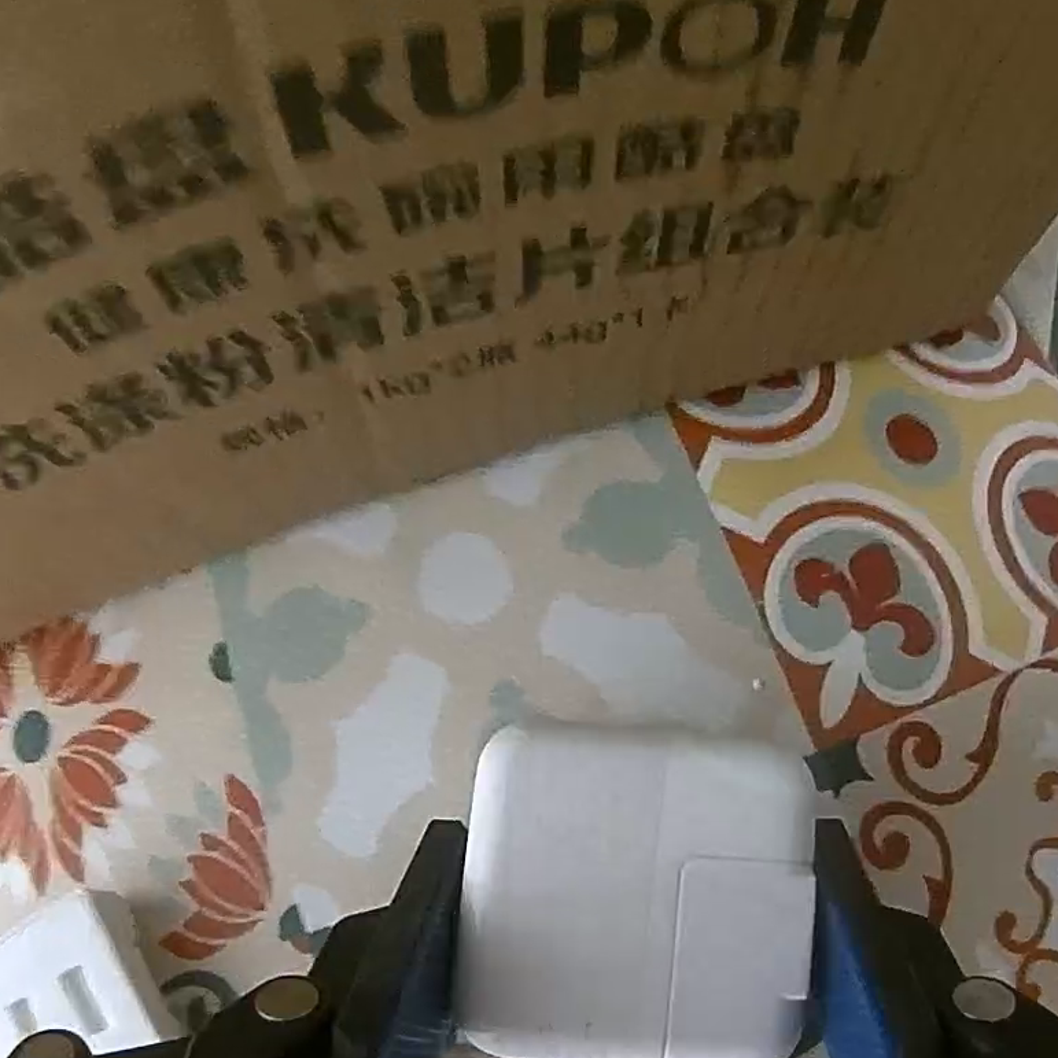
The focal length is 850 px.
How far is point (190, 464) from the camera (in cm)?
10.8
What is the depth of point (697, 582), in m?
0.147
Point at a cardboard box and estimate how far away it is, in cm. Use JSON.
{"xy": [96, 144], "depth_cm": 5.4}
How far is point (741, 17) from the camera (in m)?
0.069
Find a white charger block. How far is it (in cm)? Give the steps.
Pixel: (638, 894)
Edges: (462, 887), (814, 914)
Span in pixels = sqrt((814 - 462)**2 + (914 - 887)**2) = 353 px
Actual span ~ 4.3 cm
Distance = focal length * actual span / span in pixels = 850 * 4.3 / 353 = 10.4 cm
